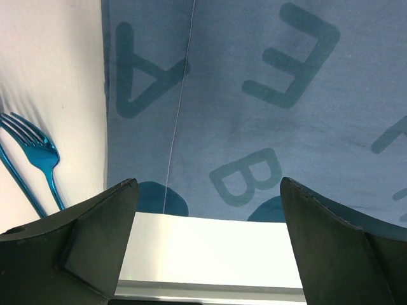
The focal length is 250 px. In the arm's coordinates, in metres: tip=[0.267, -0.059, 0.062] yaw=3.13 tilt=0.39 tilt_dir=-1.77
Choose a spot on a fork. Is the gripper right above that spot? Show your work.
Fork: at (40, 156)
Going straight down, the gripper lands at: (204, 148)
Gap right in the picture ≈ -0.125 m
Gap up in the picture ≈ -0.002 m
Picture right, in the arm's axes = (cos(yaw), sin(yaw)) = (cos(3.13), sin(3.13)) = (-1.000, 0.012)
Picture up, in the arm's axes = (-sin(yaw), cos(yaw)) = (-0.012, -1.000)
Move = gap right × picture right + gap up × picture up = -0.125 × (-1.000, 0.012) + (-0.002) × (-0.012, -1.000) = (0.125, 0.001) m
New position = tip + move = (0.267, -0.059) + (0.125, 0.001) = (0.392, -0.058) m
Distance to move = √(0.125² + 0.001²) = 0.125 m
Lined up (within 0.02 m)? 0.125 ≥ 0.02, so no
